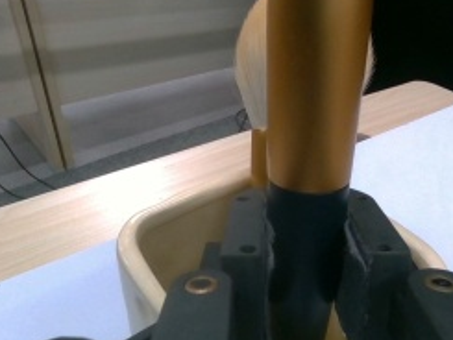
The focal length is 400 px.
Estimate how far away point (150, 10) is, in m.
1.330
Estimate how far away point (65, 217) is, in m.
0.307
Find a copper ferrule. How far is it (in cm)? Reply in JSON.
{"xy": [318, 2], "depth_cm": 6.8}
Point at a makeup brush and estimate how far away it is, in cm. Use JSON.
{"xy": [250, 43], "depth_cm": 12.8}
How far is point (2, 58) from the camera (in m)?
1.094
